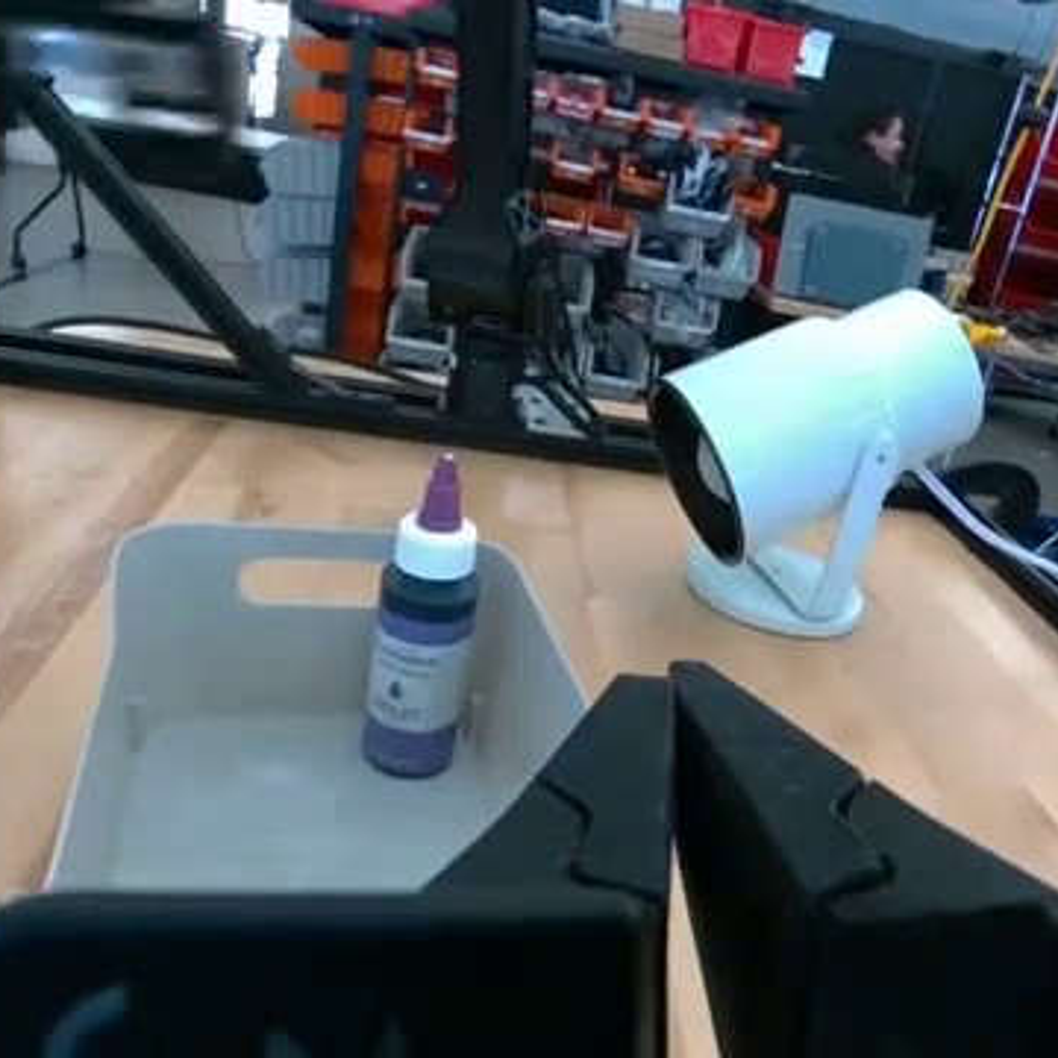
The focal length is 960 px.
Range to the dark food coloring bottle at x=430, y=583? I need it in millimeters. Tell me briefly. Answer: About 319 millimetres.
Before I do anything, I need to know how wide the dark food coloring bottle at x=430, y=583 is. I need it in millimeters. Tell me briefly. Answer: Somewhere near 31 millimetres.
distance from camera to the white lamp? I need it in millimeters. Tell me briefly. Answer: 465 millimetres or so.
